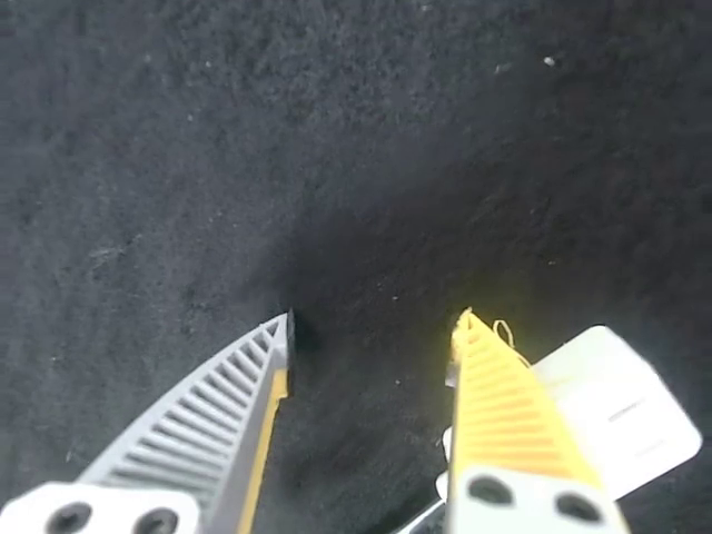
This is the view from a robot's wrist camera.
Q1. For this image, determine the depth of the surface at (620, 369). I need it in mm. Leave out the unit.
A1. 105

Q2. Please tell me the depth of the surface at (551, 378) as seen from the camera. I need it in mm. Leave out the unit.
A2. 112

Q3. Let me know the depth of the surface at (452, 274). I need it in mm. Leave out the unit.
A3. 117

